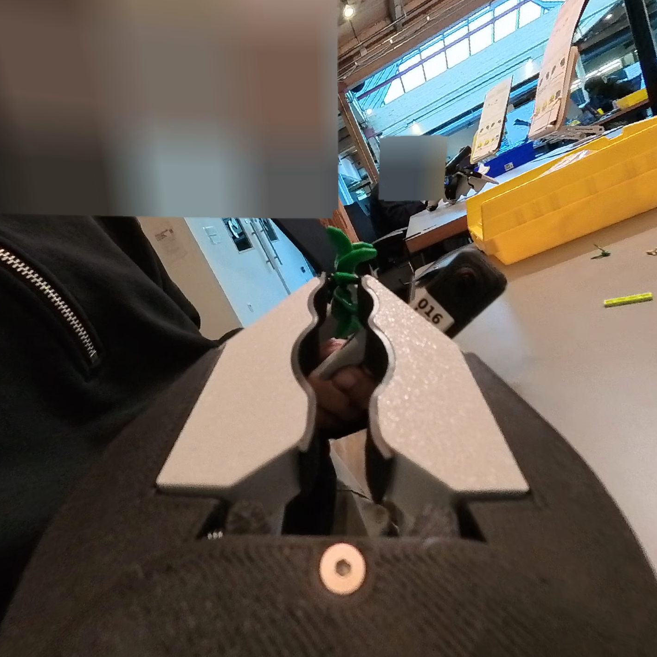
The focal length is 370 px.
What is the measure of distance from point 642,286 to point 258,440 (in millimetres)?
370

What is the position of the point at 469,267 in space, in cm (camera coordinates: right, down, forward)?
(10.9, -4.7, 27.9)

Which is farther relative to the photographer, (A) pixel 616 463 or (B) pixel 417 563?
(A) pixel 616 463

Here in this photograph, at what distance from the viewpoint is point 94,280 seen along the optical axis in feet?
0.74

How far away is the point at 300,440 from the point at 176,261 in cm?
454.1

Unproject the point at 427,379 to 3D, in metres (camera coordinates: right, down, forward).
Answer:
(0.023, 0.011, 0.085)

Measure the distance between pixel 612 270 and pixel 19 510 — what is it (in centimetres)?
47.4

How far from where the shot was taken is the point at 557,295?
1.208ft

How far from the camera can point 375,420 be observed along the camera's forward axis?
77mm

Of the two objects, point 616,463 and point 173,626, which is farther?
point 616,463

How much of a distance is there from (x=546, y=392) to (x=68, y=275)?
0.30m

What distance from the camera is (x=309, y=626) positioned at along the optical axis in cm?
4.7

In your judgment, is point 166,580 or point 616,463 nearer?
point 166,580

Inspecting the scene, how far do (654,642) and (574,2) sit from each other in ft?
5.68

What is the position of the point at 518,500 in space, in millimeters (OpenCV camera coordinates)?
(32, 29, 62)

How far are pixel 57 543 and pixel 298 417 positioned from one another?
0.136 ft

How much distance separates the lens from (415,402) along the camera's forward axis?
0.262 ft

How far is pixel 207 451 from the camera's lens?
0.07m

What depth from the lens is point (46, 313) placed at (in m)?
0.19

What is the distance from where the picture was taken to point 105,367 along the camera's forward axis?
21.8 cm

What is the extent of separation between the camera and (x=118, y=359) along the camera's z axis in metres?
0.23
